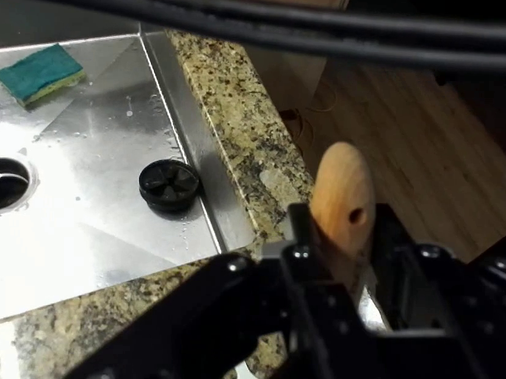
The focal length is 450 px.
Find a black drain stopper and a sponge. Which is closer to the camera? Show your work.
Black drain stopper: at (169, 184), depth ≈ 63.9 cm
Sponge: at (39, 70), depth ≈ 71.1 cm
Depths: 63.9 < 71.1
Closer: black drain stopper
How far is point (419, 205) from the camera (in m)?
1.60
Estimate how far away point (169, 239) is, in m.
0.62
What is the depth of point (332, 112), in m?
1.79
